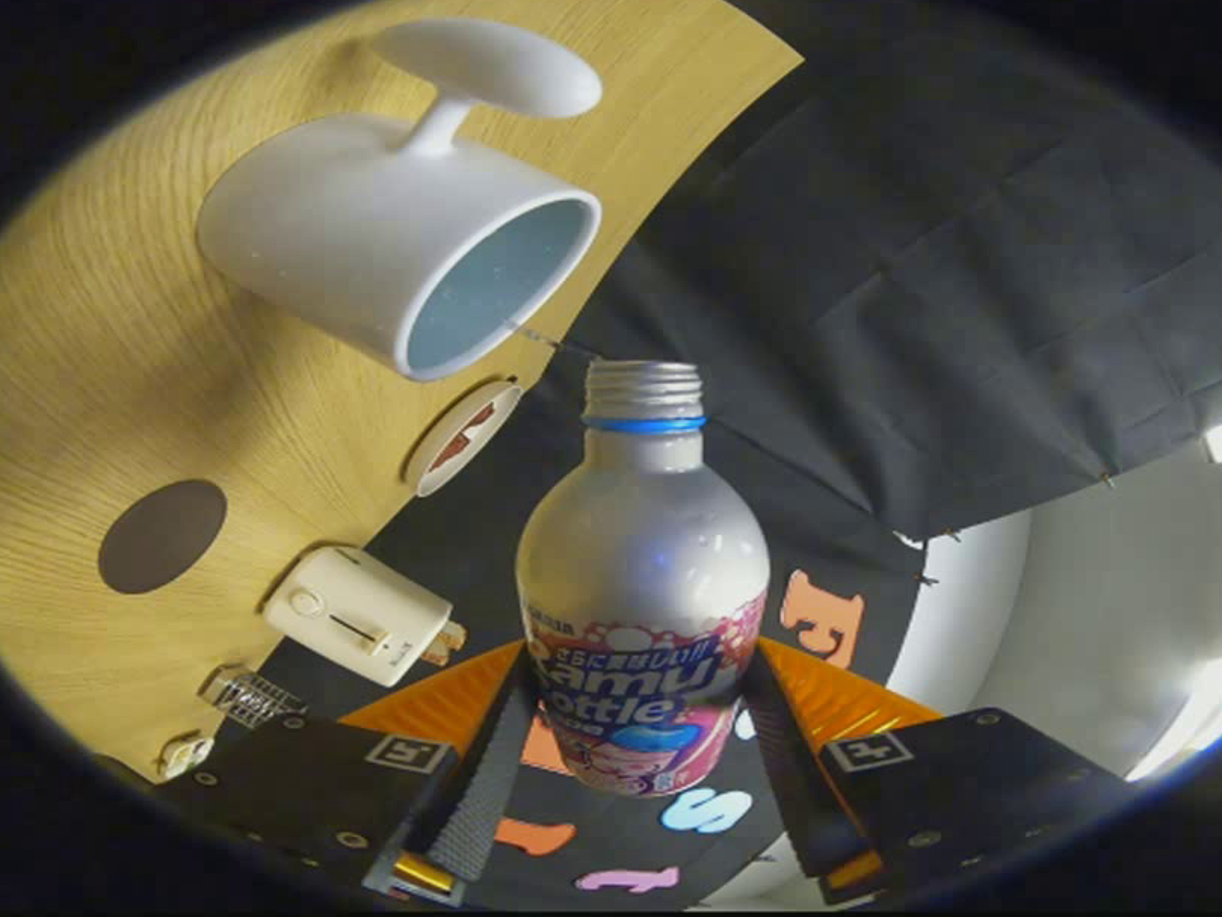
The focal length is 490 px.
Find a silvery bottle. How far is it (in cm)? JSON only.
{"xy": [645, 553], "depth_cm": 10.0}
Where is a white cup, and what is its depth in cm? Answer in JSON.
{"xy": [376, 221], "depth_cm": 7.8}
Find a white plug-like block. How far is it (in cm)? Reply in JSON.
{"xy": [349, 606], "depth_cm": 38.4}
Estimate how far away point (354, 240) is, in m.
0.079
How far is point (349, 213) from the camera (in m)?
0.077
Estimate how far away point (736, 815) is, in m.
0.686
